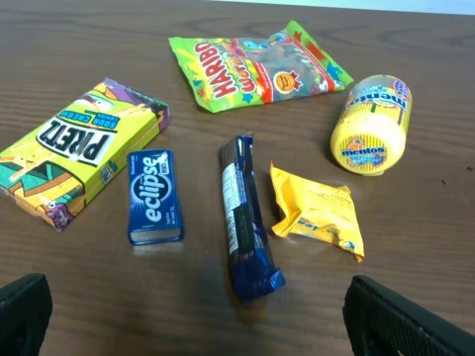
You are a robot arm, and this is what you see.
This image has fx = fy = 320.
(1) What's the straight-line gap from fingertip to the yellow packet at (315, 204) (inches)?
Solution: 6.1 inches
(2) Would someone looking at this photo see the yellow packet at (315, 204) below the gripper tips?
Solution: no
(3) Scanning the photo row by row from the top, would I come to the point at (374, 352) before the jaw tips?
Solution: no
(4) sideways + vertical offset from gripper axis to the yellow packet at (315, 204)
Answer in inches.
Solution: 3.3 inches to the right and 1.7 inches down
